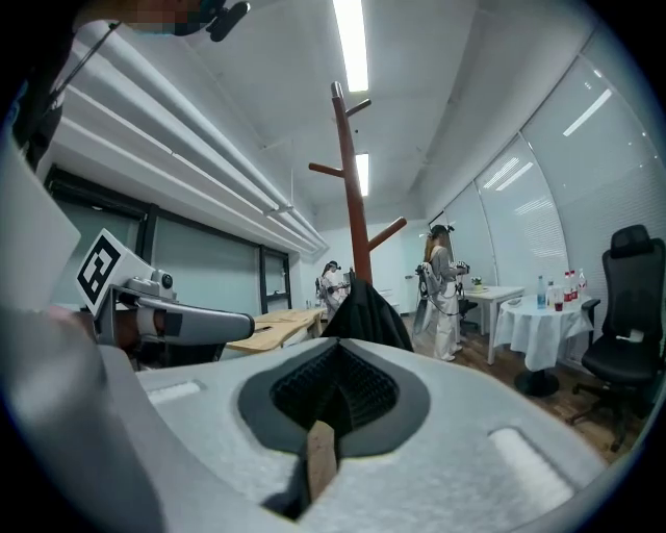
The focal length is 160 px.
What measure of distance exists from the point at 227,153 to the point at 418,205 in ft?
14.989

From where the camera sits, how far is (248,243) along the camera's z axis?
2278mm

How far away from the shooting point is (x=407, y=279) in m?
3.895

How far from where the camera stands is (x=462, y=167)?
2016 millimetres

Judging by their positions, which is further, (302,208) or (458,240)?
(302,208)

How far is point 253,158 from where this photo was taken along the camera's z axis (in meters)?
1.839

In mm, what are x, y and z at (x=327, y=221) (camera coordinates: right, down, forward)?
(-233, -1196, 4492)

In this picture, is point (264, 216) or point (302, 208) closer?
point (264, 216)

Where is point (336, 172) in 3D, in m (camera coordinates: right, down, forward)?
(0.003, -0.208, 0.335)

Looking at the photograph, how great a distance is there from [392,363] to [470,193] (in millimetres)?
3200

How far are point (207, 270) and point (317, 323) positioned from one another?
1511 mm

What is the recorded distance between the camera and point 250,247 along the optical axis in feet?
7.736

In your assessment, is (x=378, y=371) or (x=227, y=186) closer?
(x=378, y=371)

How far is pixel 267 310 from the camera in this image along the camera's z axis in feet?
8.766

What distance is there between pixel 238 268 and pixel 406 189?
452.0cm

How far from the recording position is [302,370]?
73mm

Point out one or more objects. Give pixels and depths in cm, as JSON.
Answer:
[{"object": "garment", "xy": [364, 313], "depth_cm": 19.3}, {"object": "rack", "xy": [354, 188], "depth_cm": 30.9}]

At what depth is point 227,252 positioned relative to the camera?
189.1cm
